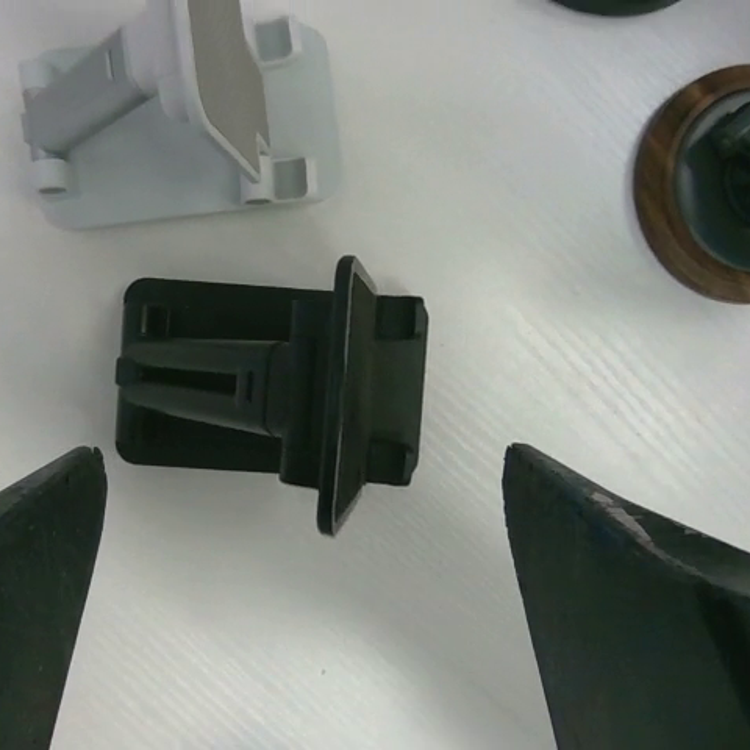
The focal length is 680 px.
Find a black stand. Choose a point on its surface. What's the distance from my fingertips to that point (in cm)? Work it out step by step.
Where the fingertips would meet: at (303, 461), depth ~ 14.9 cm
Black stand: at (271, 375), depth ~ 17.9 cm
Forward = object depth - fingertip depth = 17.9 - 14.9 = 3.0 cm
Right of the fingertips ~ -0.9 cm
Down from the fingertips ~ -1.9 cm
Distance = sqrt(forward**2 + right**2 + down**2) = sqrt(3.0**2 + (-0.9)**2 + (-1.9)**2) = 3.7 cm
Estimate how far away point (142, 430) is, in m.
0.250
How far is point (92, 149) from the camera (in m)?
0.244
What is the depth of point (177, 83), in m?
0.158
